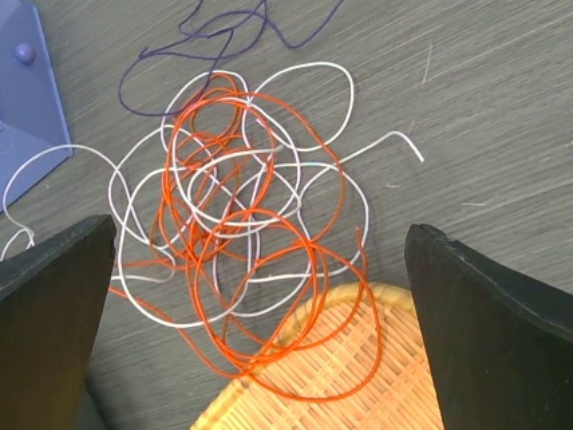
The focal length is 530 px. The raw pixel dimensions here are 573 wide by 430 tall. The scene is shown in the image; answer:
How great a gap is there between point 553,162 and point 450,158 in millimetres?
53

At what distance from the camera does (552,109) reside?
0.927 ft

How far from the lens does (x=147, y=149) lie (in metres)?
0.417

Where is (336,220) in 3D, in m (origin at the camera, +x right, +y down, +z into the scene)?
(0.031, 0.003, 0.326)

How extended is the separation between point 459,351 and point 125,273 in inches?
12.72

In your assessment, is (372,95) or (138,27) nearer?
(372,95)

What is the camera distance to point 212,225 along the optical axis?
1.209ft

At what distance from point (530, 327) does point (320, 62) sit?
0.960 ft

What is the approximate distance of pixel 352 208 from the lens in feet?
1.057

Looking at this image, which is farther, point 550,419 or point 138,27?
point 138,27

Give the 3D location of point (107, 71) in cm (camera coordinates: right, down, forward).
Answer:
(-16.4, -13.2, 46.6)

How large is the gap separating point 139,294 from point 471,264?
1.025 ft

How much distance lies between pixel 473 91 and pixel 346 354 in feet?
0.545

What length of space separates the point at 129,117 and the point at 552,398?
413mm

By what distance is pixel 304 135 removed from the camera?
13.82 inches

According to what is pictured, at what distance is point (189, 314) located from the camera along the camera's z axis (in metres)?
0.359

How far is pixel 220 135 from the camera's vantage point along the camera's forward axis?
1.257 feet

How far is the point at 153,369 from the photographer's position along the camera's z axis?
1.182 feet

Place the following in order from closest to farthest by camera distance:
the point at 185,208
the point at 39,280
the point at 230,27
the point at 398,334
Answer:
1. the point at 39,280
2. the point at 398,334
3. the point at 185,208
4. the point at 230,27

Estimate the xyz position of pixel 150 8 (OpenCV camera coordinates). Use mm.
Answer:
(-125, -189, 462)

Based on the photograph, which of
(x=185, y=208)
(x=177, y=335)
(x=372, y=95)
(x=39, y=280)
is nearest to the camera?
(x=39, y=280)

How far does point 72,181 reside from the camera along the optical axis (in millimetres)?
450

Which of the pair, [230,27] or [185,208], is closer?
[185,208]
